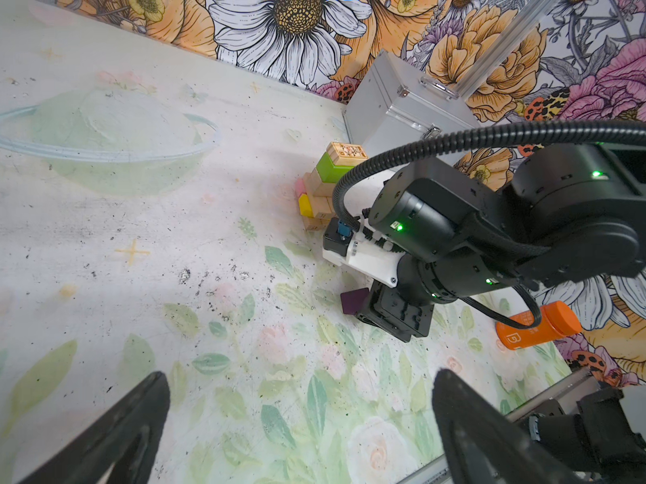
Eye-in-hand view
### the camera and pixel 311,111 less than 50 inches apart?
Yes.

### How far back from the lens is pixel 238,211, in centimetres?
About 38.4 centimetres.

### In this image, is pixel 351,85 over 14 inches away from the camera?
Yes.

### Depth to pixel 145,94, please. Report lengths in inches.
About 15.9 inches.

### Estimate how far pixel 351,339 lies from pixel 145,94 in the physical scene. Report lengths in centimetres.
About 46.8 centimetres.

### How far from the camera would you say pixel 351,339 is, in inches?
About 14.8 inches.

